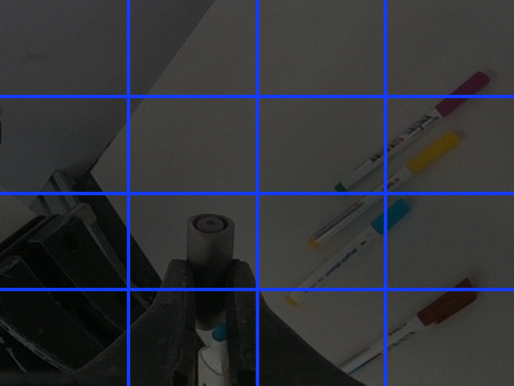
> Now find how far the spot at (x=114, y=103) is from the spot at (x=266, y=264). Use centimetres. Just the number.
38.3
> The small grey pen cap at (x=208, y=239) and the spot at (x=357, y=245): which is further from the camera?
spot at (x=357, y=245)
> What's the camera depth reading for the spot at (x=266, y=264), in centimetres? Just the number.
48.1
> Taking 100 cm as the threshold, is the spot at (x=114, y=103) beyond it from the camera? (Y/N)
N.
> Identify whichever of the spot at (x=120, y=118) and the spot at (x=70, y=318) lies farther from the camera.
spot at (x=120, y=118)
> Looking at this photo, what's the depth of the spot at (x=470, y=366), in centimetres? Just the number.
35.5
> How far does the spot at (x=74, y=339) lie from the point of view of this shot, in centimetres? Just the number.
20.2
